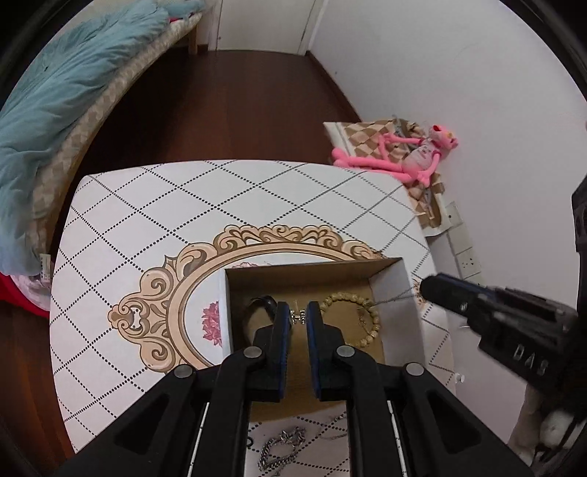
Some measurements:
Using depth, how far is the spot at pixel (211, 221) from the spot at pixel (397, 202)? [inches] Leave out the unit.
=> 11.5
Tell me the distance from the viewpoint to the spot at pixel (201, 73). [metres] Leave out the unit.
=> 1.137
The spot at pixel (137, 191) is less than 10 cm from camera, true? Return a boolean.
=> False
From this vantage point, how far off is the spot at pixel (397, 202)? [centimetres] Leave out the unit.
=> 34.8
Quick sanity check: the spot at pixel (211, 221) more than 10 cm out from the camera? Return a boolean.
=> True
